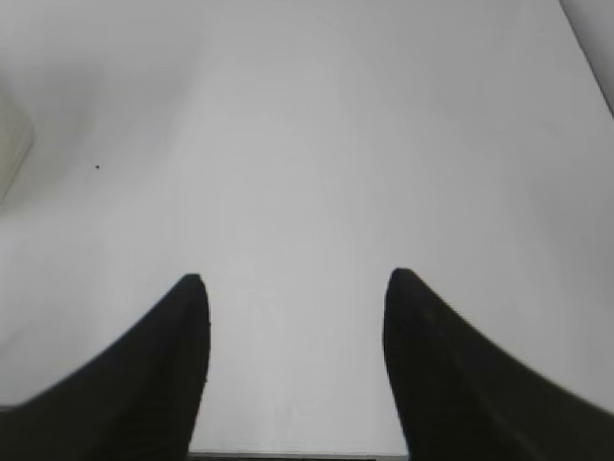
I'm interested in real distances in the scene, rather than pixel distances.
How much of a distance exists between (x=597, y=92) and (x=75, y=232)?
1.567ft

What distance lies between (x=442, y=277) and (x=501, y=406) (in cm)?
30.8

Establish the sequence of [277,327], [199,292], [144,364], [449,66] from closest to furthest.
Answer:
1. [144,364]
2. [199,292]
3. [277,327]
4. [449,66]

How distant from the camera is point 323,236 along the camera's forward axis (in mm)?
385

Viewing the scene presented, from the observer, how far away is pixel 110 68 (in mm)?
484

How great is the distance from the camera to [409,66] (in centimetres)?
48.7

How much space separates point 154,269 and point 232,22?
0.970ft

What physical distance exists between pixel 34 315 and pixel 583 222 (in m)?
0.41

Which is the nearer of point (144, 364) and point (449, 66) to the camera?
point (144, 364)

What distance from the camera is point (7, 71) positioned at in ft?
1.58

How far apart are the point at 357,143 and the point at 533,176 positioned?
0.489 ft

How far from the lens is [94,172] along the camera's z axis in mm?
416

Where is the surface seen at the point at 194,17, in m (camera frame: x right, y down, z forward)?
(-0.121, -0.229, 0.527)

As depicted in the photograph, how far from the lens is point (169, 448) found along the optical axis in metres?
0.09

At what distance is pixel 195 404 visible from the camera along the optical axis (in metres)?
0.11

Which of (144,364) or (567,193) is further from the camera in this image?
(567,193)

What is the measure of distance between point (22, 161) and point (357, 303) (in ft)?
0.99

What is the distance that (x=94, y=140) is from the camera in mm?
435

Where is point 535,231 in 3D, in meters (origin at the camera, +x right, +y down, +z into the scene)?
(0.177, 0.001, 0.389)

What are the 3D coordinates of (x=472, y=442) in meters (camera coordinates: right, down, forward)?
(0.022, 0.029, 0.069)

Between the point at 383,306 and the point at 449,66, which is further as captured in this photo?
the point at 449,66

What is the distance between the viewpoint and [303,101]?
46.2 cm

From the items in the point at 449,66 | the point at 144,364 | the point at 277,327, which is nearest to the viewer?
the point at 144,364
